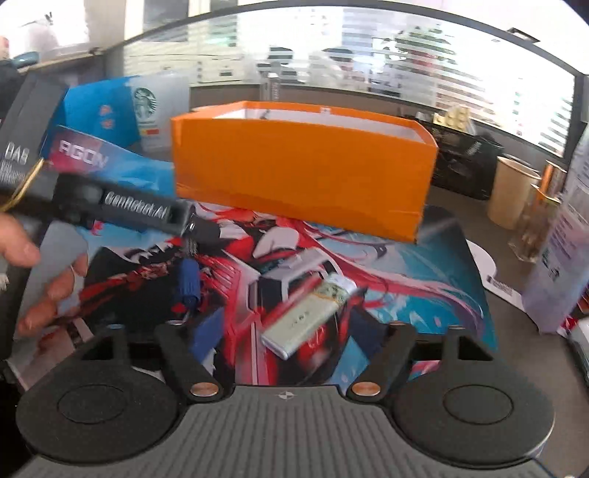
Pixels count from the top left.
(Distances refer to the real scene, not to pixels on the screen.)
Length of the straight line joining the spot at pixel (95,400) and the spot at pixel (127,97)? Approx. 731 mm
Kindly provide the distance between the spot at pixel (385,193) and the spot at pixel (179,153). Approx. 231 mm
Need depth of the spot at pixel (385,193) from the camera. Approx. 239 mm
